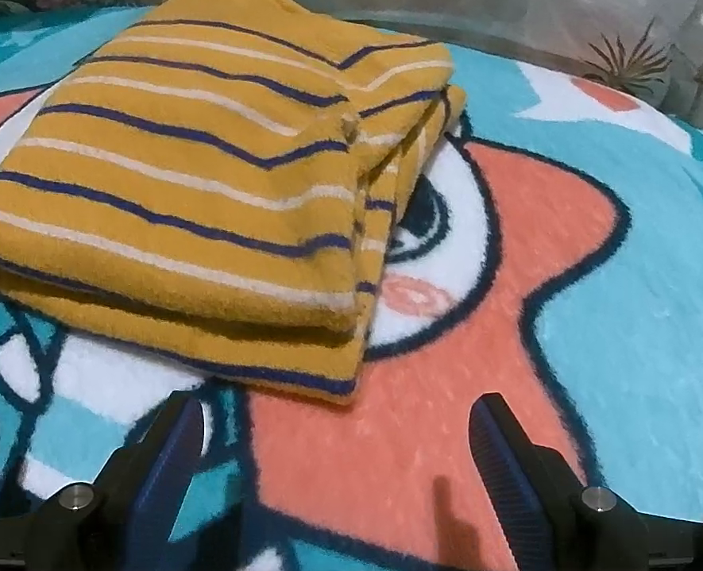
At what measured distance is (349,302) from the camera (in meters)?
0.168

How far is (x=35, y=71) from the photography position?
32.8 centimetres

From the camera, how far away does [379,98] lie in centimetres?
23.2

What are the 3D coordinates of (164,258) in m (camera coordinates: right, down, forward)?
(-0.071, -0.010, 0.177)

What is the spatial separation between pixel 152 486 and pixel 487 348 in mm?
161

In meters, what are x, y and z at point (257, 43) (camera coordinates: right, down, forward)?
(-0.049, -0.129, 0.234)

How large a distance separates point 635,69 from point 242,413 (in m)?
0.405

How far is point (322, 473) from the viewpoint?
6.85 inches

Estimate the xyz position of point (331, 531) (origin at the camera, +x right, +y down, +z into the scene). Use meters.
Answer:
(-0.007, 0.089, 0.161)

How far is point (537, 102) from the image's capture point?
325 millimetres

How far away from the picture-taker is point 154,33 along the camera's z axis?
0.762 feet

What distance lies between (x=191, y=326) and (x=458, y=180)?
169 mm

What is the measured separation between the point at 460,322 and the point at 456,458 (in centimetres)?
6.3

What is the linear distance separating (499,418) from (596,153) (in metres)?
0.256

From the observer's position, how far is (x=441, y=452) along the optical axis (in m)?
0.181

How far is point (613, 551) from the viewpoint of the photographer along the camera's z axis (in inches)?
2.48

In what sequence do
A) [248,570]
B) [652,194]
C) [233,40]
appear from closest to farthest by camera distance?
1. [248,570]
2. [233,40]
3. [652,194]

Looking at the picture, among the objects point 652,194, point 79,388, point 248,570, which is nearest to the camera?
point 248,570

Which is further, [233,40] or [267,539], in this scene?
[233,40]

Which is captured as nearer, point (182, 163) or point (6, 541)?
point (6, 541)

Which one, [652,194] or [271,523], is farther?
[652,194]

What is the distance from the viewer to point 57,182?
18.5 centimetres

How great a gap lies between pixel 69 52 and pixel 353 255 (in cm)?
35.8
